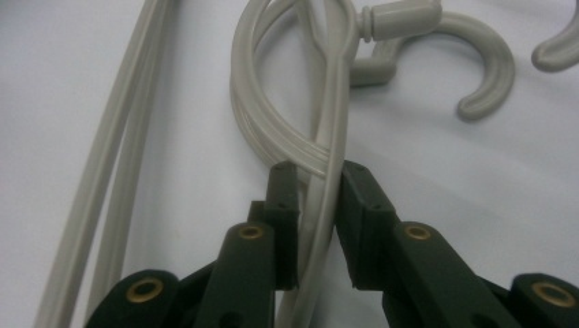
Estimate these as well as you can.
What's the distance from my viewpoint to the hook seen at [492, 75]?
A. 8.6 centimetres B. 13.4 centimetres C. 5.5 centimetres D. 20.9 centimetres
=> B
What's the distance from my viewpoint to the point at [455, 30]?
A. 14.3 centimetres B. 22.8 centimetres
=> A
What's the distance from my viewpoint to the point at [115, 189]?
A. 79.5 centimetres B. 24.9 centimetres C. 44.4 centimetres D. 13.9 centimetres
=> D
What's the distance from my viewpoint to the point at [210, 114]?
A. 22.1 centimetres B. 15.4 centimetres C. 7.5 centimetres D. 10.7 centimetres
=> B
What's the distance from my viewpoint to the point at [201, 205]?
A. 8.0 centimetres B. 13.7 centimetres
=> B
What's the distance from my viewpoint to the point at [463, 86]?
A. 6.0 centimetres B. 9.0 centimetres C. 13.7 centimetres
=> C
